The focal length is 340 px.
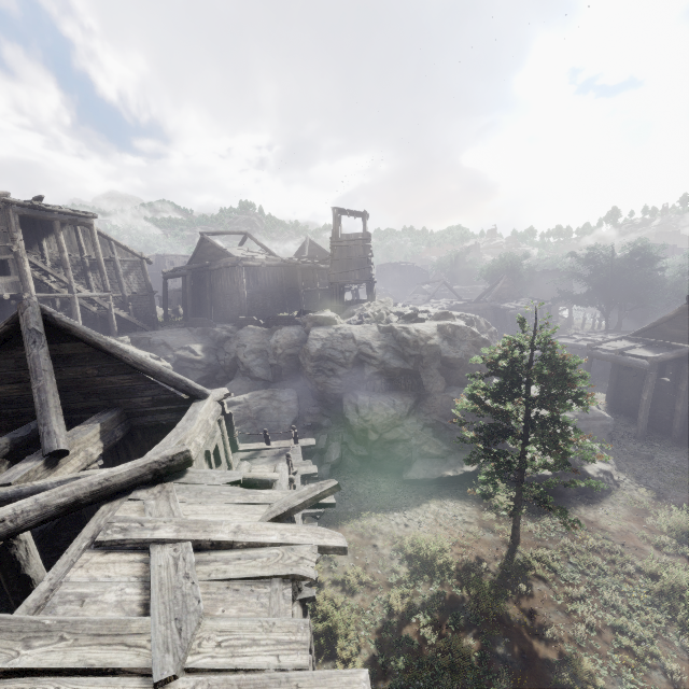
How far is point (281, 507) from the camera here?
17.9 ft

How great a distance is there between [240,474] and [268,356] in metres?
17.9

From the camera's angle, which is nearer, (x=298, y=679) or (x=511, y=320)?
(x=298, y=679)

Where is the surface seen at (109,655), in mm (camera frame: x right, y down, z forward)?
(-2156, 2847, 3158)

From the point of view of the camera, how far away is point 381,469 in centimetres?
1666

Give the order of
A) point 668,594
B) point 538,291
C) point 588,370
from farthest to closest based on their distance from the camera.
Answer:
point 538,291 → point 588,370 → point 668,594

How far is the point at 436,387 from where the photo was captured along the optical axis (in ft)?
59.6

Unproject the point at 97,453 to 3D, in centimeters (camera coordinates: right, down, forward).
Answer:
(-617, 273, 860)

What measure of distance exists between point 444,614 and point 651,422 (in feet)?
64.2

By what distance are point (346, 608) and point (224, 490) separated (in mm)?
6614

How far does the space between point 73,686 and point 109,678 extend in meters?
0.26

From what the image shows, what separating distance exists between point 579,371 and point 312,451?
12.1 meters

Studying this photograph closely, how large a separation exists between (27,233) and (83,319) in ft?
20.8

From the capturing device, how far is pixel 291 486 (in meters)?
10.1

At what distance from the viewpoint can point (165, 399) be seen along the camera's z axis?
10336 mm

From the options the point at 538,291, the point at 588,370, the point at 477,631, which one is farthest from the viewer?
the point at 538,291

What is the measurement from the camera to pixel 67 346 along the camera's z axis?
32.1 ft

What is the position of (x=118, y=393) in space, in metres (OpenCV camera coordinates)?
(-6.64, 1.44, 10.15)

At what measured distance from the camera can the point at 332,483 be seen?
18.7 ft

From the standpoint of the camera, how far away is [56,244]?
24031 mm

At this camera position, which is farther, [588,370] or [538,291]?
[538,291]

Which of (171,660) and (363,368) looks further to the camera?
(363,368)

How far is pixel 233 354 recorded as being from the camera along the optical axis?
25.5 m
